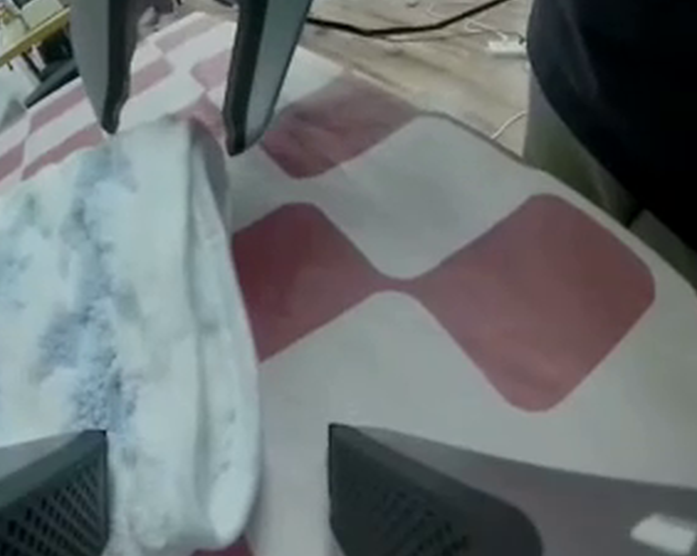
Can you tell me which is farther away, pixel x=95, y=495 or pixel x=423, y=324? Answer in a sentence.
Measured from the camera, the farther of pixel x=95, y=495 and pixel x=423, y=324 is pixel x=423, y=324.
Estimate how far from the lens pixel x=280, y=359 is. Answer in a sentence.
The camera sees pixel x=280, y=359 at a depth of 13.7cm.
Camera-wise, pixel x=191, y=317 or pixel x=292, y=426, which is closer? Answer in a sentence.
Comparing how far pixel x=191, y=317 and pixel x=292, y=426 are from the camera, the nearer is pixel x=191, y=317.
